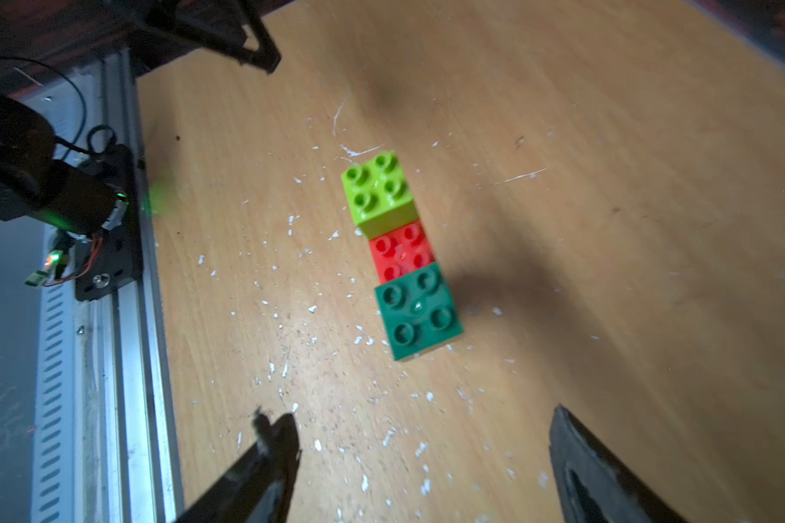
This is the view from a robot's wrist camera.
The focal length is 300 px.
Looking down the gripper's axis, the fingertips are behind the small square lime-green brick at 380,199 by 3.3in.
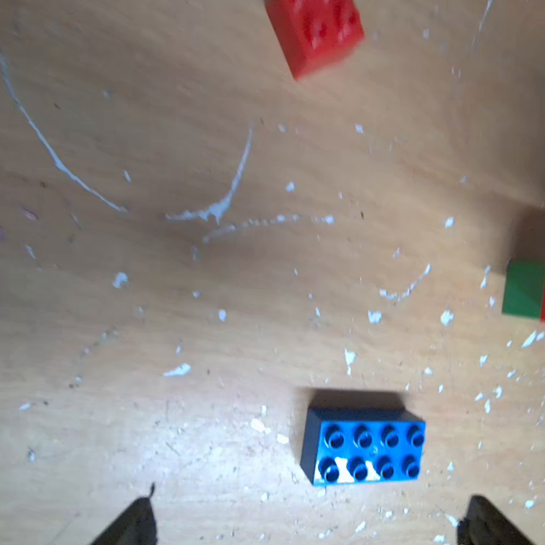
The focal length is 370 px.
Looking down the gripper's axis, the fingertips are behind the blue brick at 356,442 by 2.9in.
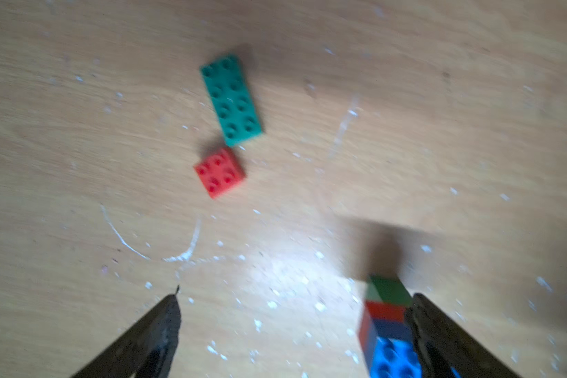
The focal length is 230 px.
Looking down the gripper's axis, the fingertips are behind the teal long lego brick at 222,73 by 5.6in.
